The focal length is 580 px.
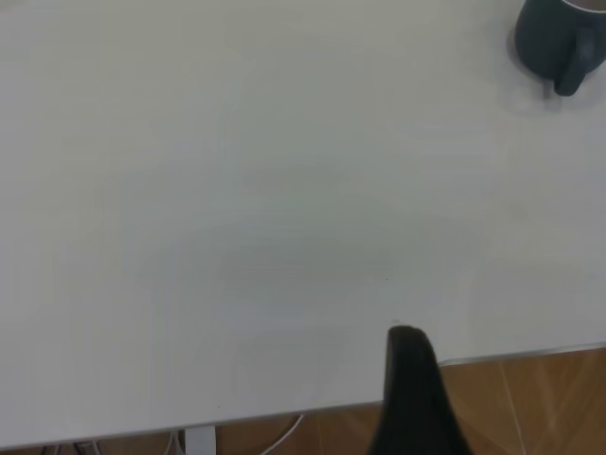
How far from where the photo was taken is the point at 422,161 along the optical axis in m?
0.540

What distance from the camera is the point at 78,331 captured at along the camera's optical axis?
48.0 centimetres

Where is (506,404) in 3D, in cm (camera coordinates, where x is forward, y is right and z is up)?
(135.8, 45.6, -39.5)

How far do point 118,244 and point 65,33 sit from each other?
253mm

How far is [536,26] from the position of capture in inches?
20.60

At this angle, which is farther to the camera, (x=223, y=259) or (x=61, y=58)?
(x=61, y=58)

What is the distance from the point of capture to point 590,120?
55.7cm

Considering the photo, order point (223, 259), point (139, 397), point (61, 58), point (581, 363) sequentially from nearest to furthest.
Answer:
point (139, 397)
point (223, 259)
point (61, 58)
point (581, 363)

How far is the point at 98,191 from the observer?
20.95 inches

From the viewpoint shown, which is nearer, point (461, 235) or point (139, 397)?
point (139, 397)

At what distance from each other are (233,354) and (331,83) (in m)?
0.282

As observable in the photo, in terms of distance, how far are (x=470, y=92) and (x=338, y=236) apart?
7.96 inches

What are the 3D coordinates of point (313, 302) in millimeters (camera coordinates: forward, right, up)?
(487, 4, -58)

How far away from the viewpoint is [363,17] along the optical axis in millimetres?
613

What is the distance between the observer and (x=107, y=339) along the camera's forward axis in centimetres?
47.7

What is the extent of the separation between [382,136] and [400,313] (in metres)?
0.174

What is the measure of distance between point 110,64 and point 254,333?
31.8 centimetres

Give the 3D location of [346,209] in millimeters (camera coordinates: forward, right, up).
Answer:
(521, 33, 22)

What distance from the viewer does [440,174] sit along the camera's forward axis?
535mm

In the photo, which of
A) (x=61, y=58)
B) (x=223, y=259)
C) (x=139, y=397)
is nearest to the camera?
(x=139, y=397)

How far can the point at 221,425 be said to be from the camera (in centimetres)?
45.5

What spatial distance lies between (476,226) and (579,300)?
10.2cm
